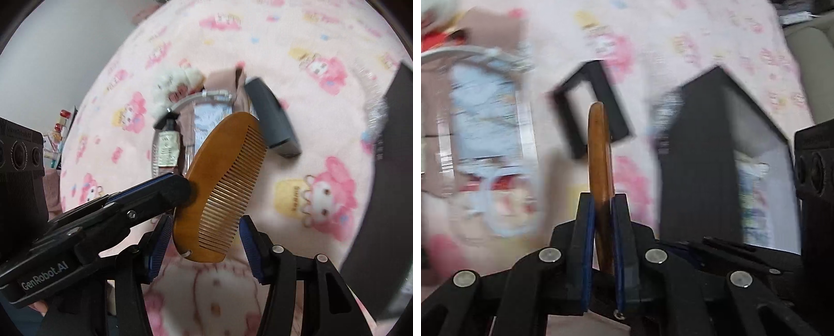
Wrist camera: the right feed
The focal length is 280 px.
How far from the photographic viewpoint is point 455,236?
161 millimetres

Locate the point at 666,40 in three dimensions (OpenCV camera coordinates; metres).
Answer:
(0.070, -0.212, 0.428)

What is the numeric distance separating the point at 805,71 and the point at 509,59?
1.388 metres

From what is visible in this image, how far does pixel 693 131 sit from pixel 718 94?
0.054 meters

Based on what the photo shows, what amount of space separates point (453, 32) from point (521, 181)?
0.461 ft

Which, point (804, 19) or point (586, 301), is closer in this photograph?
point (586, 301)

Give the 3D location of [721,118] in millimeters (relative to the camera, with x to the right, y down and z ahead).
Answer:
(107, -53, 295)

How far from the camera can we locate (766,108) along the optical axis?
0.723 meters

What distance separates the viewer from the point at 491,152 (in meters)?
0.187

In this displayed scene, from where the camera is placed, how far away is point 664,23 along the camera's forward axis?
0.442 m

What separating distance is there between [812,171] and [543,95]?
223mm

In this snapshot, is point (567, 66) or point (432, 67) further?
point (567, 66)

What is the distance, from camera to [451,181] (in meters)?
0.165

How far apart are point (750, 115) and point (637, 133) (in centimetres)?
21.8

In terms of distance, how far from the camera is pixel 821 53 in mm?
1082

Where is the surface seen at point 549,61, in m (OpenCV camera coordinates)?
(-0.077, -0.104, 0.251)

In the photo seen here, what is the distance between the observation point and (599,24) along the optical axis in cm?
32.0

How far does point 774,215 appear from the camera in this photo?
47.9cm

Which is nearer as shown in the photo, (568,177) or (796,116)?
(568,177)

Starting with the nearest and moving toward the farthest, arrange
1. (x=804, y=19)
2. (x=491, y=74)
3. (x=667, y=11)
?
(x=491, y=74) → (x=667, y=11) → (x=804, y=19)

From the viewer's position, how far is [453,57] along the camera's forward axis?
0.163 meters

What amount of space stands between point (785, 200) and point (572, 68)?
1.474ft

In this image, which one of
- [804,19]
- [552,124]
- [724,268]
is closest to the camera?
[724,268]
